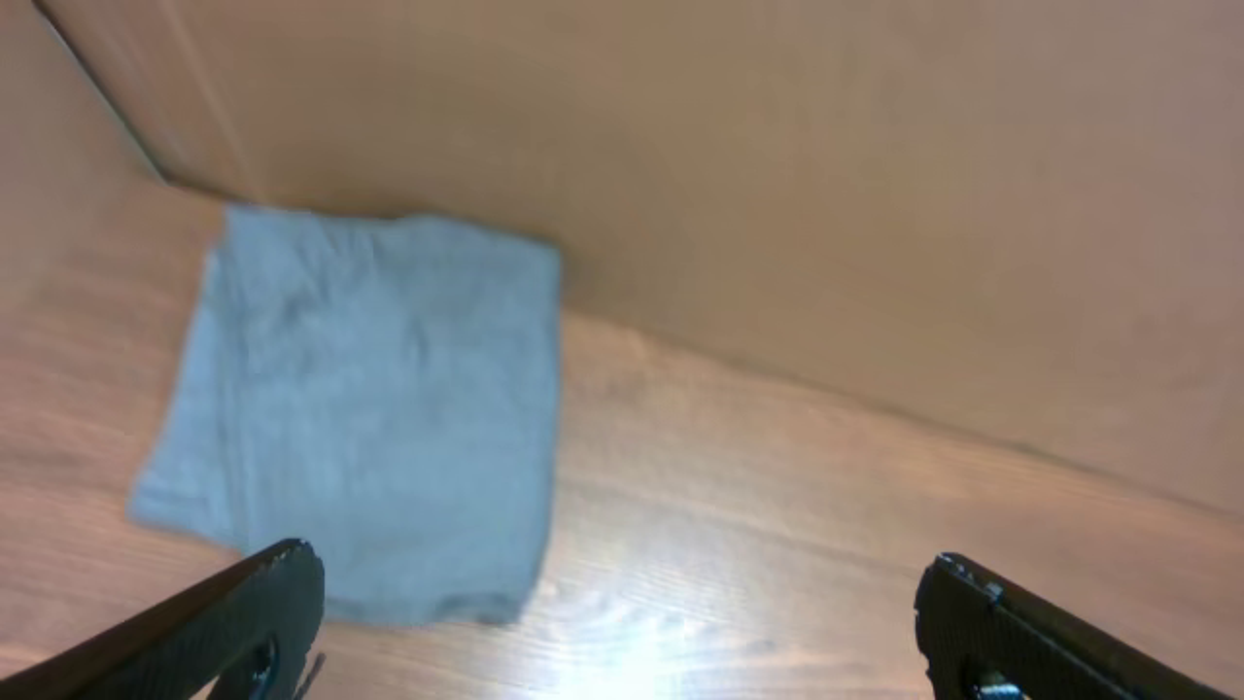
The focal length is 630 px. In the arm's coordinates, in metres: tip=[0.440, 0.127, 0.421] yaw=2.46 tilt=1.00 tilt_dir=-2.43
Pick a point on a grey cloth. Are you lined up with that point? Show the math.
Grey cloth: at (360, 436)
Going straight down, the gripper lands at: (464, 681)
Gap right in the picture ~ -0.096 m
Gap up in the picture ~ 0.152 m
Picture right, in the arm's axes = (cos(yaw), sin(yaw)) = (cos(2.46), sin(2.46)) = (-0.777, 0.630)
Picture up, in the arm's axes = (-sin(yaw), cos(yaw)) = (-0.630, -0.777)
Move = gap right * picture right + gap up * picture up = -0.096 * (-0.777, 0.630) + 0.152 * (-0.630, -0.777) = (-0.021, -0.179) m
Goal = tip + move = (0.440, 0.127) + (-0.021, -0.179) = (0.419, -0.052) m
Distance to move = sqrt((-0.021)**2 + (-0.179)**2) = 0.180 m
Lined up (within 0.02 m)? 0.180 >= 0.02, so no
